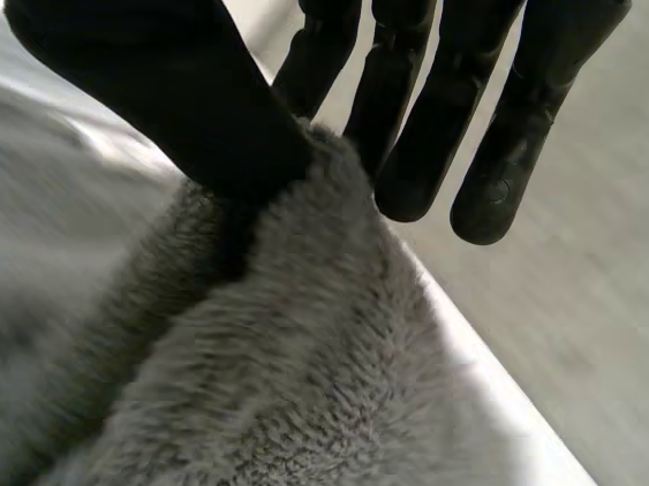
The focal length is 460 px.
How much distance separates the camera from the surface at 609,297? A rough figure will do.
20 inches
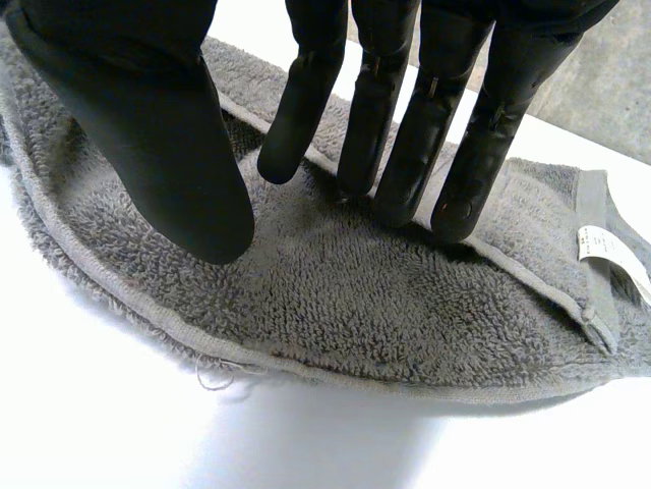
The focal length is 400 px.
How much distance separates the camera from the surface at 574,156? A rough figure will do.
21 inches
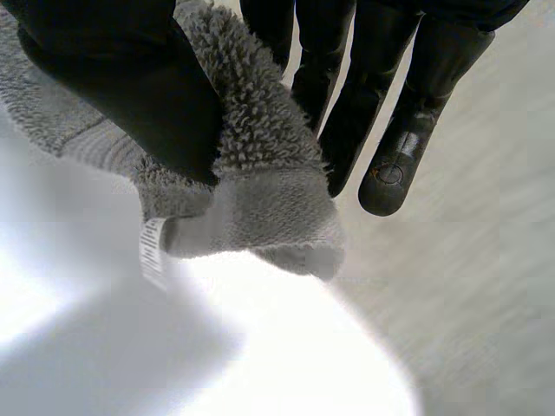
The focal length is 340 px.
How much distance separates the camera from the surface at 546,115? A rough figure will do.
20 inches
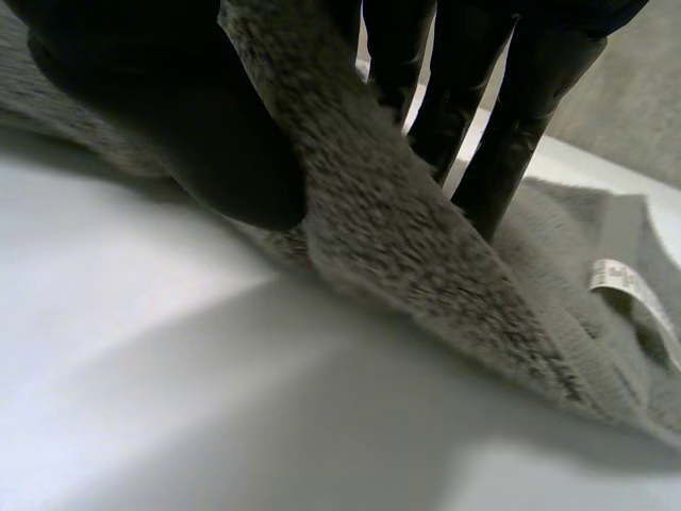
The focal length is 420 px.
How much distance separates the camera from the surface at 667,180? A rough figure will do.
21 inches
